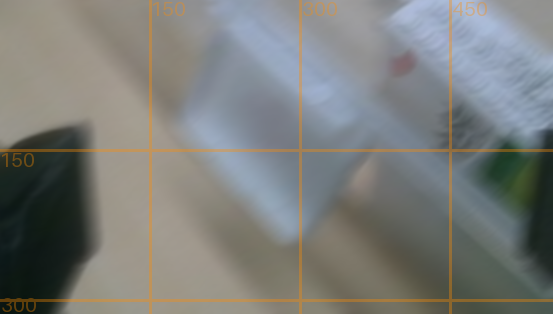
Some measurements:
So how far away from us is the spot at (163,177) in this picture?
0.278 m
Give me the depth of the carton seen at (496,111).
0.167 m
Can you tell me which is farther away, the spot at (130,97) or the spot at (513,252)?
The spot at (130,97)
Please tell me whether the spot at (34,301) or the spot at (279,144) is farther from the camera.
The spot at (279,144)
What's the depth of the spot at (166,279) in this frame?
0.258 m
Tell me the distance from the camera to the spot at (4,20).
0.328 m
